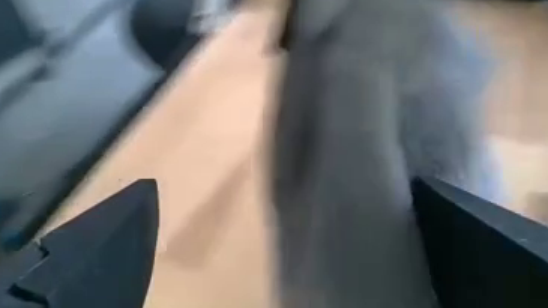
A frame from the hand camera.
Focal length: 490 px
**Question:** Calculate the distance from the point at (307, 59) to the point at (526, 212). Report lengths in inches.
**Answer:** 10.3 in

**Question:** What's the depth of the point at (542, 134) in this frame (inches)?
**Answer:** 14.2 in

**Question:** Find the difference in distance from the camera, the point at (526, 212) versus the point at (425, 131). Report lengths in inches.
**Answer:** 8.2 in

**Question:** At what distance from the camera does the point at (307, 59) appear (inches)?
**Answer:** 4.7 in

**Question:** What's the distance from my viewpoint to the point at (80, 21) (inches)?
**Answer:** 93.9 in

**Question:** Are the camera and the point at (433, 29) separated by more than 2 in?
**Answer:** yes

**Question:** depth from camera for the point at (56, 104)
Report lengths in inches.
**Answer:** 76.2 in

